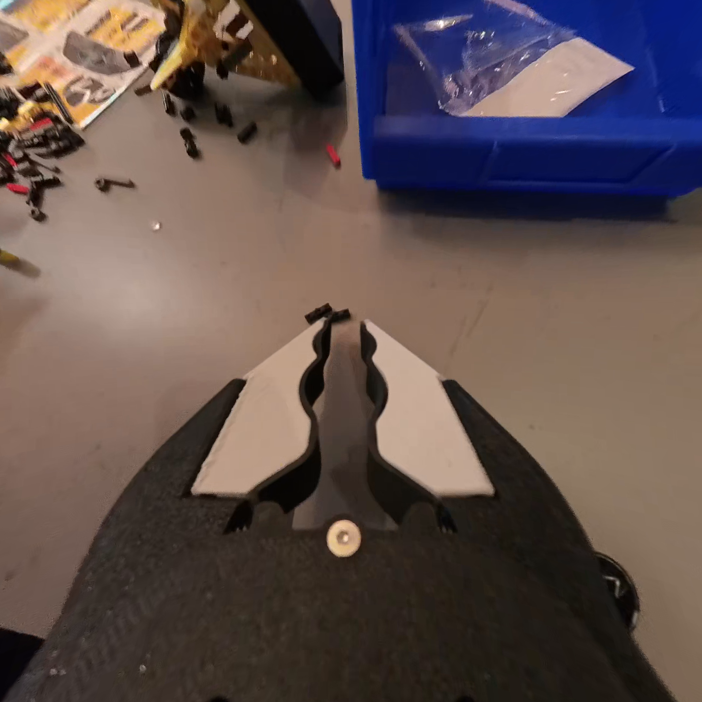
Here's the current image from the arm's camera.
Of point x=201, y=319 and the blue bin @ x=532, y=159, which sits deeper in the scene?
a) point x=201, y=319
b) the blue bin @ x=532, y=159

a

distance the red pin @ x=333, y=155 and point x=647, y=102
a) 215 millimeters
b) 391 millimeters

a

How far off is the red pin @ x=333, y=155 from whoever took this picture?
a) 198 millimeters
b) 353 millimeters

a

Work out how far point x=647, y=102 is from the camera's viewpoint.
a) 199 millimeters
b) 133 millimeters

a

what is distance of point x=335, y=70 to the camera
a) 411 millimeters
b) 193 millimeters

b

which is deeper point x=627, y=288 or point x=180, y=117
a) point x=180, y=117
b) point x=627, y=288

a

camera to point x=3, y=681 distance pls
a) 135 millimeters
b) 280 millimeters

a

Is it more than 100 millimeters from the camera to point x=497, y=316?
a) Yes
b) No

a

